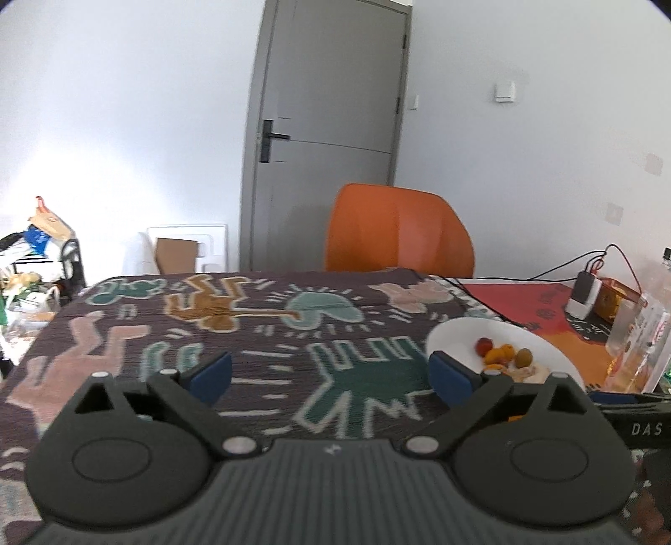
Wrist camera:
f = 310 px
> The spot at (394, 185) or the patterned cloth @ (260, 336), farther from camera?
the spot at (394, 185)
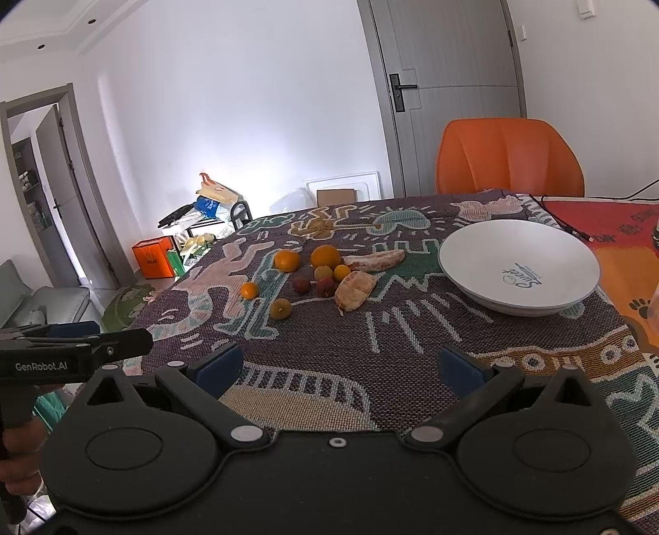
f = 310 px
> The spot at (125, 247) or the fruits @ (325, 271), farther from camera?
the spot at (125, 247)
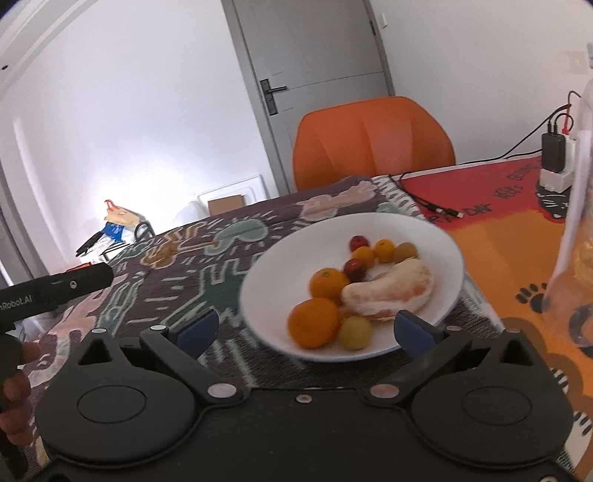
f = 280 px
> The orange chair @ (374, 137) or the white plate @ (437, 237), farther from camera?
the orange chair
